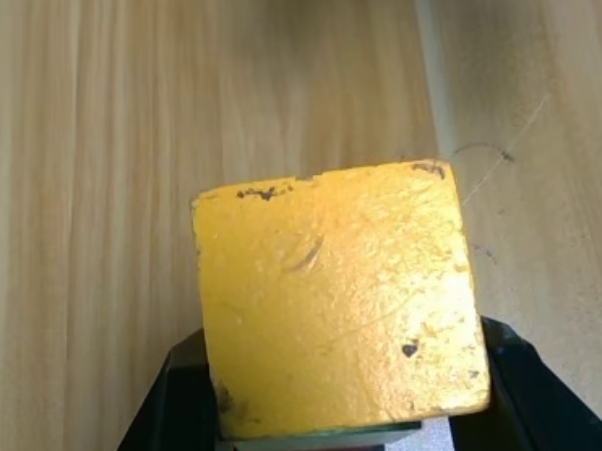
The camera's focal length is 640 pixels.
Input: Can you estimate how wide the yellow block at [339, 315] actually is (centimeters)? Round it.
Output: Around 4 centimeters.
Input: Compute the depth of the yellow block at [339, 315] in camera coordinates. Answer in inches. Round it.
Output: Around 4 inches.
